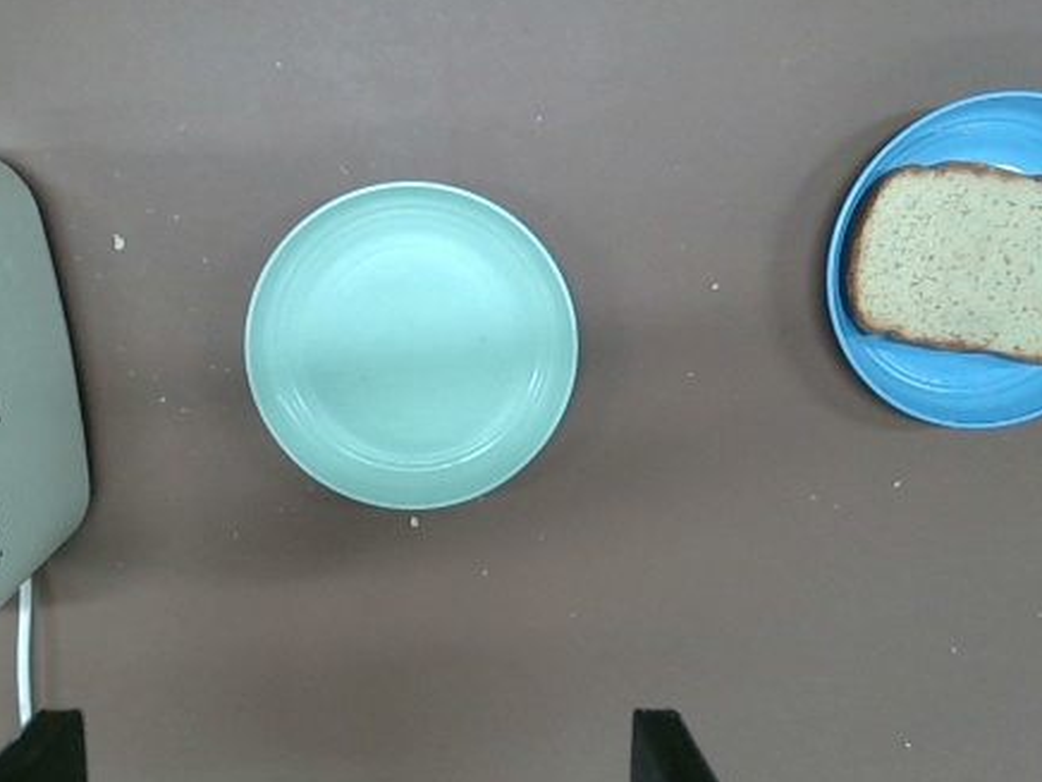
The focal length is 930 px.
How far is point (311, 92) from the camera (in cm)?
54.8
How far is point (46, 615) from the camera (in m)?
0.621
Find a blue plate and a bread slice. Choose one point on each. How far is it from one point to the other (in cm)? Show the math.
Blue plate: pixel (1016, 130), depth ~ 54.0 cm
Bread slice: pixel (969, 254), depth ~ 54.2 cm
Offset across the image ~ 7.8 cm
Depth offset = 54.2 - 54.0 = 0.2 cm
Straight-line distance = sqrt(offset across the image**2 + depth offset**2) = sqrt(7.8**2 + 0.2**2) = 7.8 cm
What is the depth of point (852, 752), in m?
0.640
